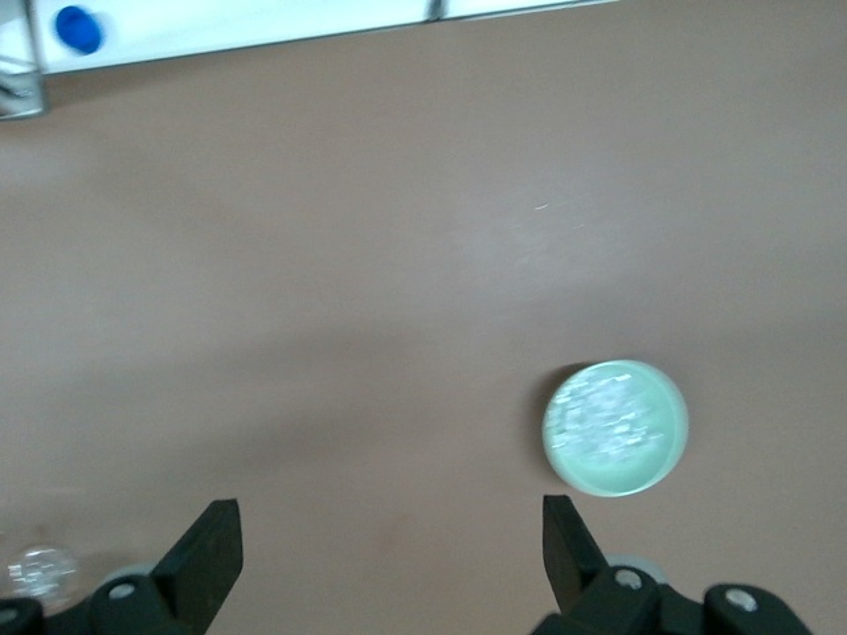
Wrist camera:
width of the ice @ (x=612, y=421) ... 10 cm
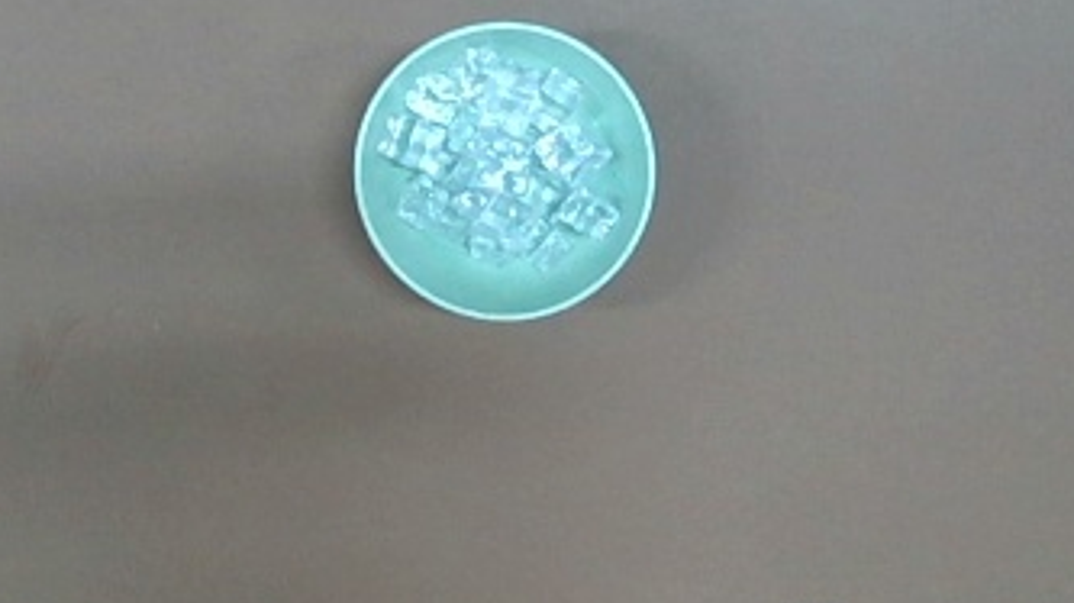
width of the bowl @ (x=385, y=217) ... 14 cm
